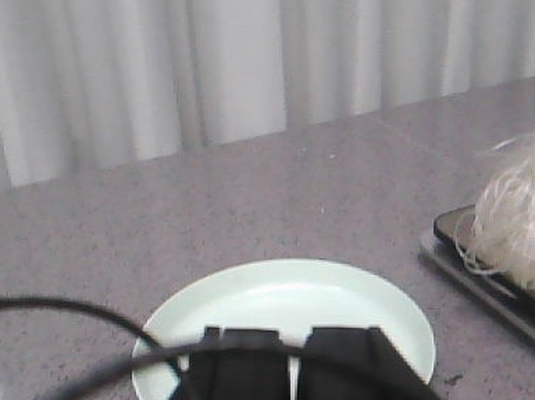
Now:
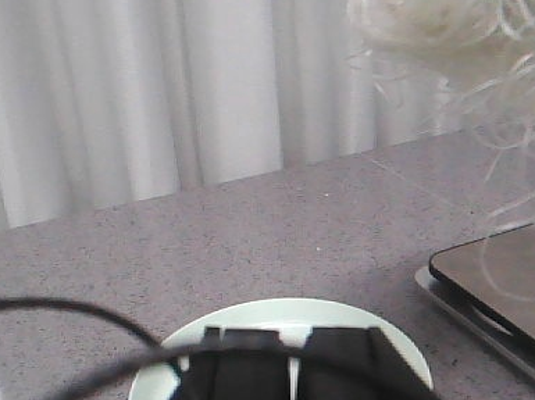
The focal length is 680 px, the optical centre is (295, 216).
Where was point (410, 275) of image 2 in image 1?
[415, 237]
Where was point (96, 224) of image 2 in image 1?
[99, 183]
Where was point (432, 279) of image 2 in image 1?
[437, 241]
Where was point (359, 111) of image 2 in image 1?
[365, 70]
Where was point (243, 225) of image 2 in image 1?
[247, 186]
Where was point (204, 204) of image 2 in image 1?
[208, 164]
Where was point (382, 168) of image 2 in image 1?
[388, 129]
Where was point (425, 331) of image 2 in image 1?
[429, 293]
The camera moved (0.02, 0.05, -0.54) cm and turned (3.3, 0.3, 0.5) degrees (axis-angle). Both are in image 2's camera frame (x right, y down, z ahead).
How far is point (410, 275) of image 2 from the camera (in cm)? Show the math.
In image 1: (415, 237)
Lens distortion: small
Corrected for the turn = (415, 237) rotated by (-3.3, -0.3, -0.5) degrees = (412, 275)
Disparity in x = 412 - 410 = 2 px, too small to triangulate
Depth by eye ≈ 56.5 cm
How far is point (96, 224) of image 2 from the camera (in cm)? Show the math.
In image 1: (99, 183)
Lens distortion: small
Corrected for the turn = (99, 183) rotated by (-3.3, -0.3, -0.5) degrees = (95, 224)
Disparity in x = 95 - 96 = -1 px, too small to triangulate
Depth by eye ≈ 70.0 cm
